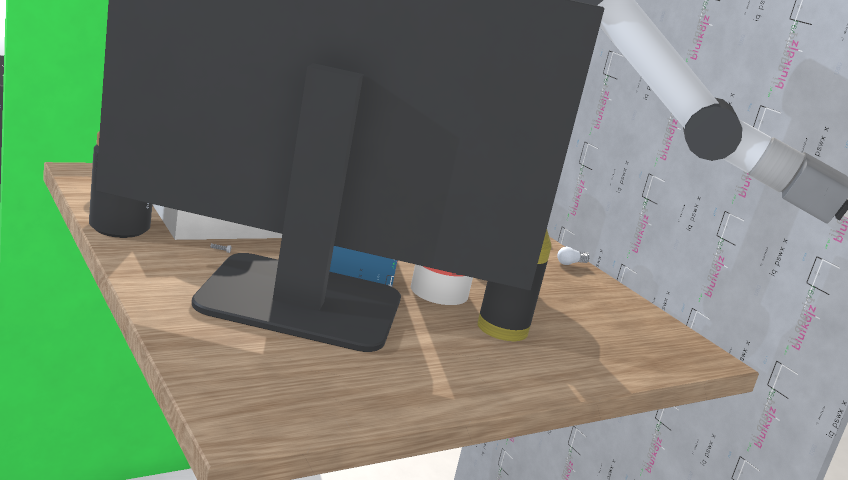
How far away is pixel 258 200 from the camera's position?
100.6cm

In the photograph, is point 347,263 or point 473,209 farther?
point 347,263

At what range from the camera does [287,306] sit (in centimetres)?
100.9

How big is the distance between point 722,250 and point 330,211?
2.420 ft

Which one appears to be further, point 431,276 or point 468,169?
point 431,276

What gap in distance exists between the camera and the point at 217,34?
94.8 centimetres

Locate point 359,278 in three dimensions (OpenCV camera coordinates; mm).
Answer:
(-81, 48, 1119)

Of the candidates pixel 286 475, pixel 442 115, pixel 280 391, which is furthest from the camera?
pixel 442 115

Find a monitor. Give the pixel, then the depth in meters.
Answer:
(346, 140), 0.943 meters

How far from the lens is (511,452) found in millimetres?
1904

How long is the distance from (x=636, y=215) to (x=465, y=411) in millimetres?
793

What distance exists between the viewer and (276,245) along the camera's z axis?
1.190 meters

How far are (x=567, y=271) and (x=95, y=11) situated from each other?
3.083 feet

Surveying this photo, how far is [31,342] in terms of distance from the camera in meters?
1.753

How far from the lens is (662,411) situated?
154.3 cm

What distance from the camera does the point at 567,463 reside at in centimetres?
175.5

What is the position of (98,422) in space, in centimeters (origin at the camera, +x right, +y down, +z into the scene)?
(-69.4, 38.9, 190.2)

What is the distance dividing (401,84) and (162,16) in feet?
0.868
